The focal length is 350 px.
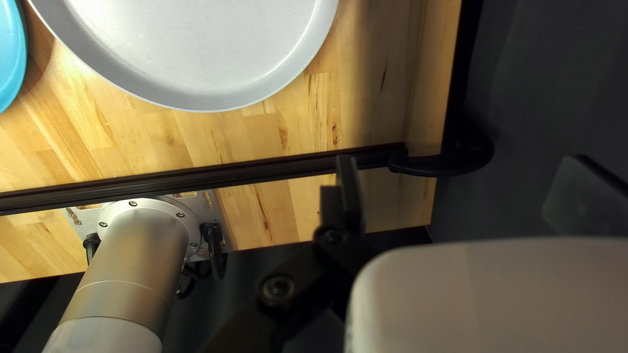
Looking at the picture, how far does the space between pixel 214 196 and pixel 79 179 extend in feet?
0.507

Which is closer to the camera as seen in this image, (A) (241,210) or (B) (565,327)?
(B) (565,327)

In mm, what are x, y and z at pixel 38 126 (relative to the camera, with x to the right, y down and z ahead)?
(-284, -51, 362)

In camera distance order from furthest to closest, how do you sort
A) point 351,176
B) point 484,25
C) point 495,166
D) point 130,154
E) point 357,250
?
point 495,166, point 130,154, point 484,25, point 351,176, point 357,250

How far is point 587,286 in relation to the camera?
0.221 ft

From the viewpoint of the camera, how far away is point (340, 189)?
0.392 feet

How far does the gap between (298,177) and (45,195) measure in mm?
293

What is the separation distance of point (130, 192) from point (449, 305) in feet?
1.398

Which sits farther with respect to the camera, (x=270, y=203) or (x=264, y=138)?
(x=270, y=203)

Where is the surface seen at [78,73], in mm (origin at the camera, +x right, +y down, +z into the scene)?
(-222, -98, 332)

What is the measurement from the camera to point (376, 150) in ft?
1.334

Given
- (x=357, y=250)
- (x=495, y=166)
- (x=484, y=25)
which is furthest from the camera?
(x=495, y=166)

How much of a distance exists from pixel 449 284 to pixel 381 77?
0.318 meters

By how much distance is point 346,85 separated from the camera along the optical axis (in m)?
0.362

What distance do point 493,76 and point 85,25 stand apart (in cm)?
40.9

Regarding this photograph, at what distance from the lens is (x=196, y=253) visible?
0.477 meters

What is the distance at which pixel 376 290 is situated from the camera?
0.070m

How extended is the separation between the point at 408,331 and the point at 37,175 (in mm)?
473

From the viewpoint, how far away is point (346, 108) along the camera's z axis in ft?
1.239

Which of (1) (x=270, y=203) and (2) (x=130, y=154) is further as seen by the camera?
(1) (x=270, y=203)

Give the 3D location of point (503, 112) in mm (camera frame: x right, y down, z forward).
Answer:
(219, -71, 394)

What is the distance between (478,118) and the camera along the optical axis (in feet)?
1.355

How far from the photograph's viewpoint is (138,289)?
34.0 centimetres
